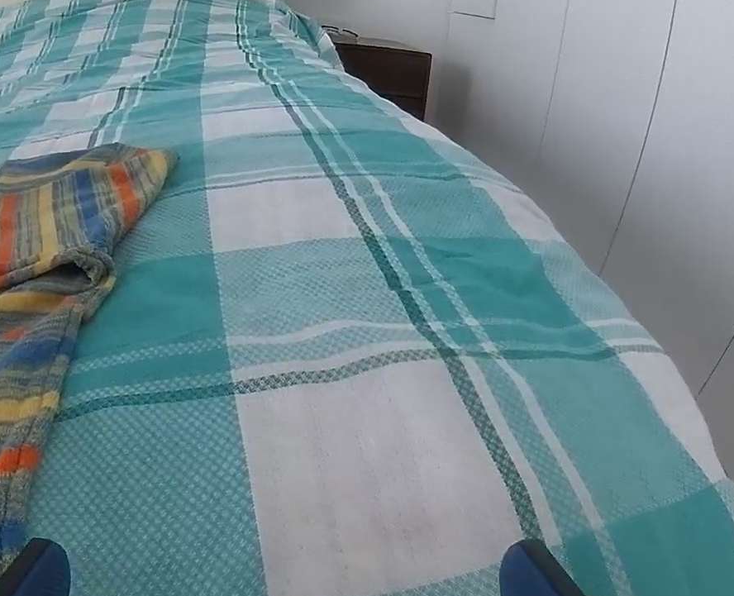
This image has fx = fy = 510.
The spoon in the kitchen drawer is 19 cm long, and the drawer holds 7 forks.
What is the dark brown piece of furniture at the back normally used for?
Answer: It is normally used for storing things and keeping items within reach on top.
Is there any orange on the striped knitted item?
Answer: Yes, the knitted item has some orange stripes.
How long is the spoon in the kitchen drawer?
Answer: The spoon in the kitchen drawer is 19 cm long.
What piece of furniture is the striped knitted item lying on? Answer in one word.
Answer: Bed
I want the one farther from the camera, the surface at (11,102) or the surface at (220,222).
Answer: surface at (11,102)
